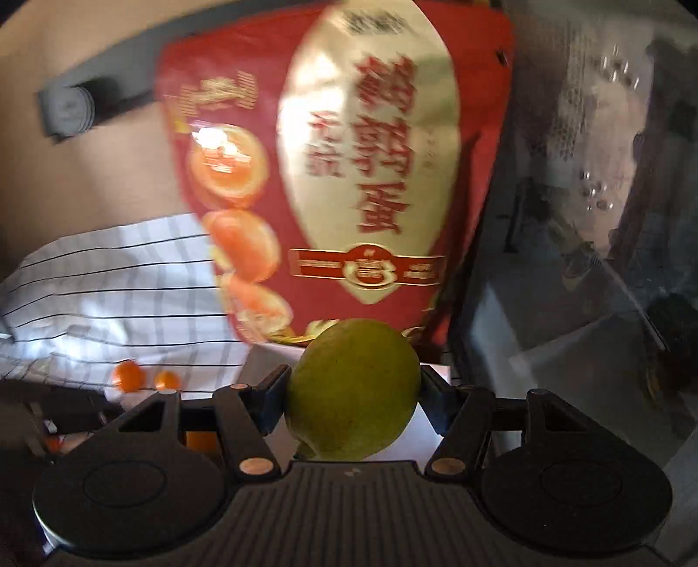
How much deeper does the spot at pixel (145, 216) sit in the image than the spot at pixel (389, 412)? [cm] Leave out the unit.

23.6

How much deeper does the spot at pixel (402, 421) sit in the image than the spot at pixel (143, 410)? [cm] Leave out the unit.

3.8

How much deeper does the spot at pixel (498, 76) sit in the image than the spot at pixel (373, 408)? [cm] Leave out the unit.

5.9

